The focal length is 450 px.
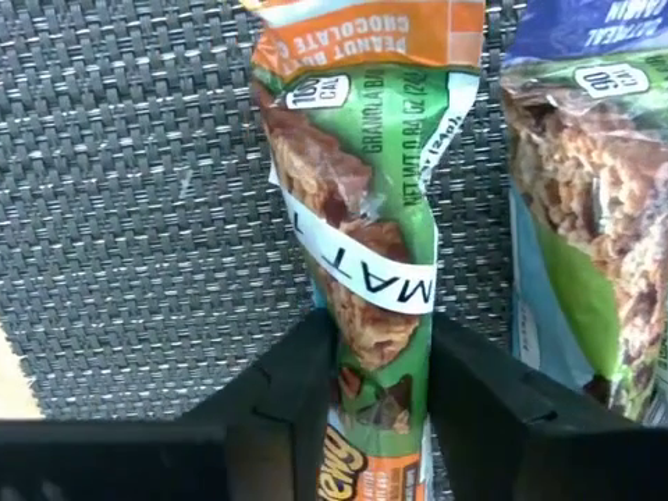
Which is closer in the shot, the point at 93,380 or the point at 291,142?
the point at 291,142

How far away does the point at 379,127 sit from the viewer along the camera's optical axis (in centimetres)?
7.3

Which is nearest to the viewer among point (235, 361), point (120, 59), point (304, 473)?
point (304, 473)

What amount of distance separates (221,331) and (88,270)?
0.115 ft

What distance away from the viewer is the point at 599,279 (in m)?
0.08

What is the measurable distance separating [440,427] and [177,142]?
8.0cm

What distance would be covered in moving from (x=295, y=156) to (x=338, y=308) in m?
0.03

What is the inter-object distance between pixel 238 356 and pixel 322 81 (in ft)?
0.24

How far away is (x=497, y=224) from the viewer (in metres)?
0.10

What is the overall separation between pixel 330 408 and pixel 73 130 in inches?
3.16

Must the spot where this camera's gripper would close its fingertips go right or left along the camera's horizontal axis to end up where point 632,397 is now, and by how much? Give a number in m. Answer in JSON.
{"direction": "right", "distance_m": 0.047}

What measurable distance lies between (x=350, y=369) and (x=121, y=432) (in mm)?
56

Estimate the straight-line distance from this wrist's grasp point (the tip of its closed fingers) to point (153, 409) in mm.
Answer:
68

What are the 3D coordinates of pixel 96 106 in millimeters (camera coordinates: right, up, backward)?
(-50, 30, -95)

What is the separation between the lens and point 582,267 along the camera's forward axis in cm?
8.1

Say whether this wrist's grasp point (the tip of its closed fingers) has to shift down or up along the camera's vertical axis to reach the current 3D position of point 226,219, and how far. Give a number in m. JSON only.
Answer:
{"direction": "up", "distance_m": 0.027}

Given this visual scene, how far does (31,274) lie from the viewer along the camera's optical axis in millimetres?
110

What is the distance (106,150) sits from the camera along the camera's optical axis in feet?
0.32

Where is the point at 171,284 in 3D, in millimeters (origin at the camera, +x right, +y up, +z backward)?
(-39, -8, -109)

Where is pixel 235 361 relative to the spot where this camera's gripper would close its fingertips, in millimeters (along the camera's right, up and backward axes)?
(-37, -9, -8)

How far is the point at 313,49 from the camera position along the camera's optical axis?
76 mm

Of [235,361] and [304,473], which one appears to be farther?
[235,361]

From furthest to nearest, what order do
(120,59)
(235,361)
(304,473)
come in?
(235,361)
(120,59)
(304,473)

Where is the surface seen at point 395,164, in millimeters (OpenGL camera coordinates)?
(10, 14, -75)

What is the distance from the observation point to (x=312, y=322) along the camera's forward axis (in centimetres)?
9.2

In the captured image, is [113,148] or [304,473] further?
[113,148]

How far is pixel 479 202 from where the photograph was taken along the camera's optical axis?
0.10m
